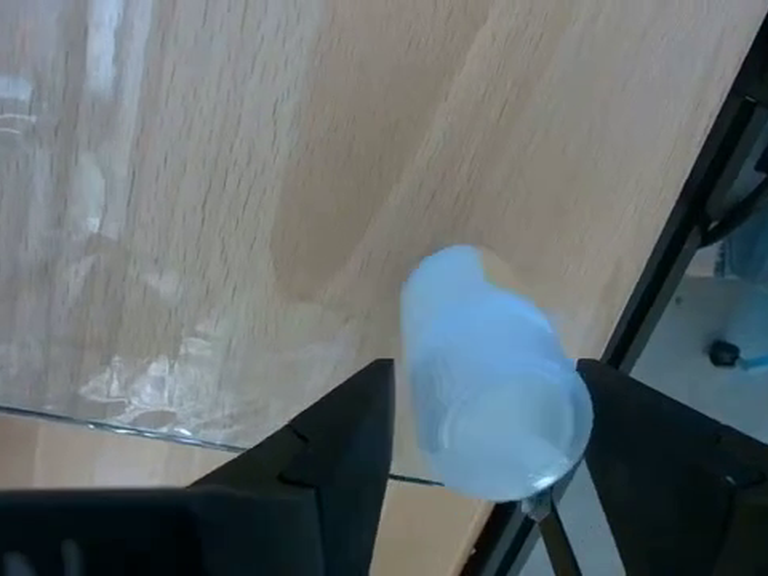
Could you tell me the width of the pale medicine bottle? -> approximately 3.3cm
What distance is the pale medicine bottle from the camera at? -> approximately 9.2cm
